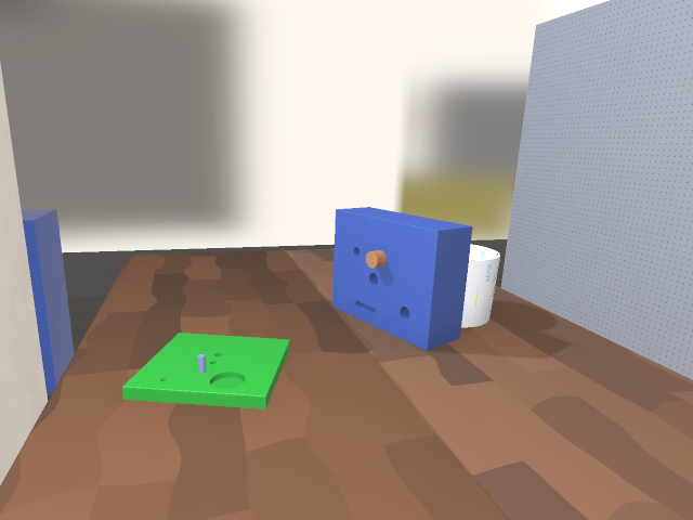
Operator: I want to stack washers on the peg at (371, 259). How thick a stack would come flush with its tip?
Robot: Approx. 1.4 centimeters.
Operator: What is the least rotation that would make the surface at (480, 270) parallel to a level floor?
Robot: Approx. 88 degrees.
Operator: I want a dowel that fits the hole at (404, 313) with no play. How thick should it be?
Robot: Approx. 1.5 centimeters.
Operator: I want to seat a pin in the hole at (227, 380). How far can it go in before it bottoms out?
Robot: Approx. 0.5 centimeters.
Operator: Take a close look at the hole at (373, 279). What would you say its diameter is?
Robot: Approx. 1.6 centimeters.
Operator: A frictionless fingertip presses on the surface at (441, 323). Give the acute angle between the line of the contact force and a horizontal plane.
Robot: Approx. 0 degrees.
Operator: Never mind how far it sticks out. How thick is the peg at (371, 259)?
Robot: Approx. 1.9 centimeters.
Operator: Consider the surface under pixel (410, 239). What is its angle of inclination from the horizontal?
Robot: Approx. 90 degrees.
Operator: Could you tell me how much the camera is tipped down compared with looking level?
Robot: Approx. 14 degrees.
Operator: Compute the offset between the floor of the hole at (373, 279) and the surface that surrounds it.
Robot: Approx. 1.0 centimeters.
